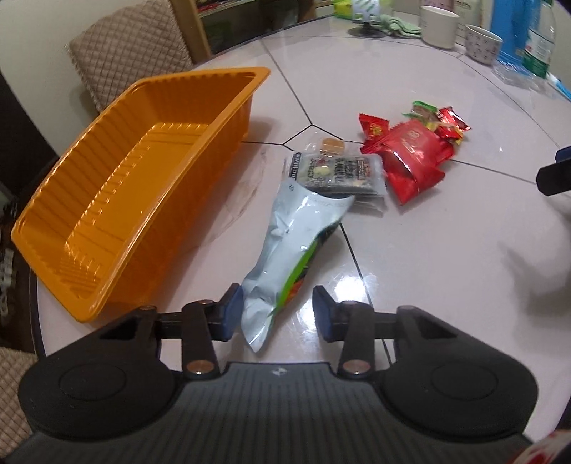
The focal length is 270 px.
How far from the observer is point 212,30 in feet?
3.51

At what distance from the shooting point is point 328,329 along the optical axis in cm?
10.0

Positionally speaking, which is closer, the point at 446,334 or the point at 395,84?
the point at 446,334

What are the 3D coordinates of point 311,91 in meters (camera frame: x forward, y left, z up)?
(0.323, -0.043, 0.180)

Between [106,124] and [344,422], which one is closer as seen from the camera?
[344,422]

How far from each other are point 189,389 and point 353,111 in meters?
0.31

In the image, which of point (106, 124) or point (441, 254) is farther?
point (106, 124)

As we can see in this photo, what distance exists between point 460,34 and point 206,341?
0.73 m

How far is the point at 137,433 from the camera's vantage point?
1.34 inches

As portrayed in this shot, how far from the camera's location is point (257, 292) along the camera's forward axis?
5.75 inches

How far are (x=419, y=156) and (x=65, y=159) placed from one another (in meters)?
0.37

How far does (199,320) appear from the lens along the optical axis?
0.281ft

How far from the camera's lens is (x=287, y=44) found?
44.9 centimetres

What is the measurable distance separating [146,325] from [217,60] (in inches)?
21.13

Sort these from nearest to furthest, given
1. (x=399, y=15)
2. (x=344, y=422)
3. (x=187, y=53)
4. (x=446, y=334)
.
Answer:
(x=344, y=422) < (x=446, y=334) < (x=399, y=15) < (x=187, y=53)

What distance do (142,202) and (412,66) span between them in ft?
1.46

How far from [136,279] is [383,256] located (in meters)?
0.18

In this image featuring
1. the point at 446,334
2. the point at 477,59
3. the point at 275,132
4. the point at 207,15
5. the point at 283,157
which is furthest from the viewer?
the point at 207,15

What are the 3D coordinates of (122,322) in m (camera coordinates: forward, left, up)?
(0.078, 0.056, -0.034)

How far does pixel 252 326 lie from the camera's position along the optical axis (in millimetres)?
140

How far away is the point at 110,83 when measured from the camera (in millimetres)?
755

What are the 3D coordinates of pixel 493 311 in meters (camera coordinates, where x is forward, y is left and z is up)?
(0.142, -0.160, -0.064)

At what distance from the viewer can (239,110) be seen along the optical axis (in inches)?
9.13
